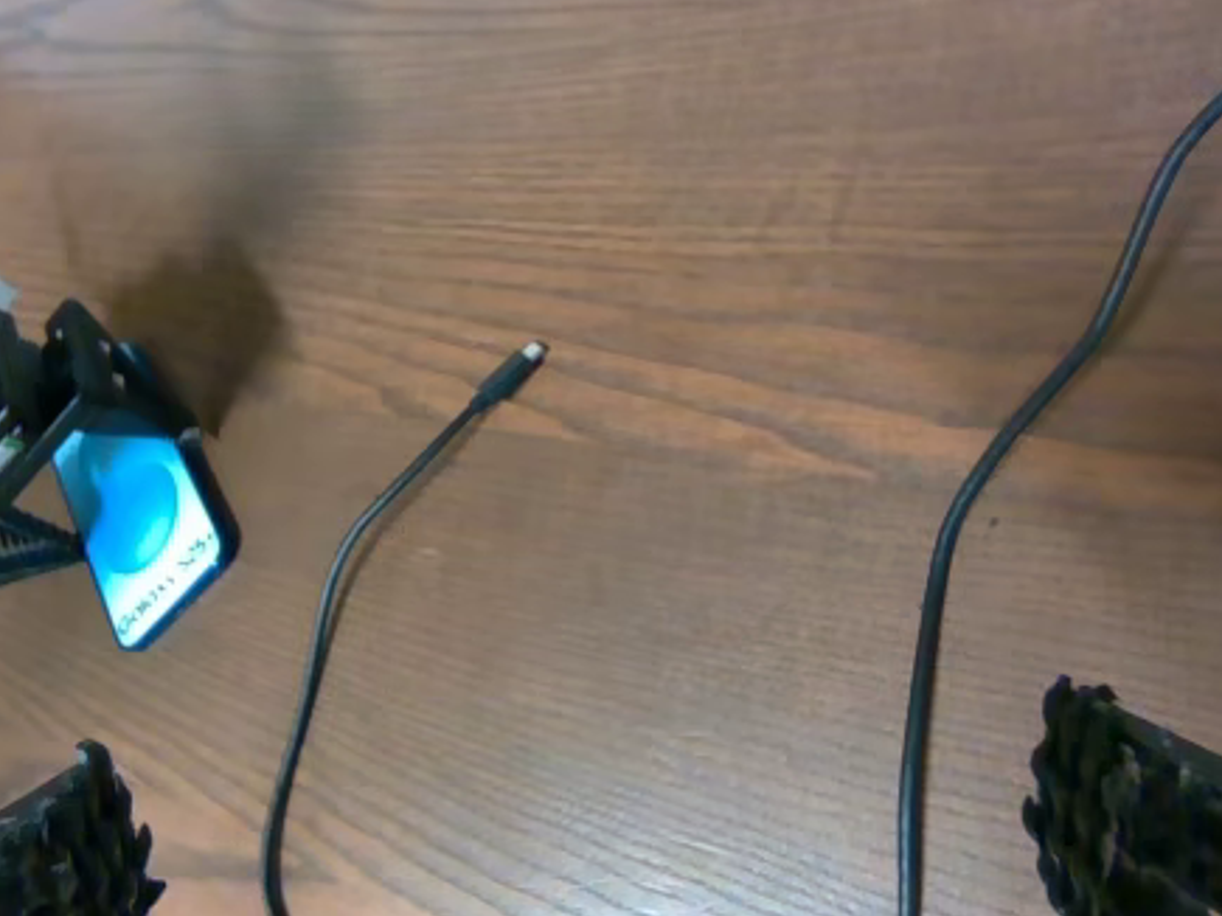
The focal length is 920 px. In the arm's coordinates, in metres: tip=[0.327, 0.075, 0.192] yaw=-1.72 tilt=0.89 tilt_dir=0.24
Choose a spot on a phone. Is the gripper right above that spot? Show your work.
Phone: pixel (141, 487)
Where the gripper would land: (852, 831)
Gap right in the image: about -0.295 m
Gap up in the image: about 0.146 m
Image right, in the arm's axes = (cos(yaw), sin(yaw)) = (cos(-1.72), sin(-1.72)) = (-0.149, -0.989)
Image up, in the arm's axes = (-sin(yaw), cos(yaw)) = (0.989, -0.149)
Move = gap right * image right + gap up * image up = -0.295 * (-0.149, -0.989) + 0.146 * (0.989, -0.149) = (0.188, 0.270) m
New position = tip + move = (0.327, 0.075) + (0.188, 0.270) = (0.515, 0.345) m
Length of the move = sqrt(0.188^2 + 0.270^2) = 0.329 m
Lined up (within 0.02 m)? 0.329 >= 0.02, so no
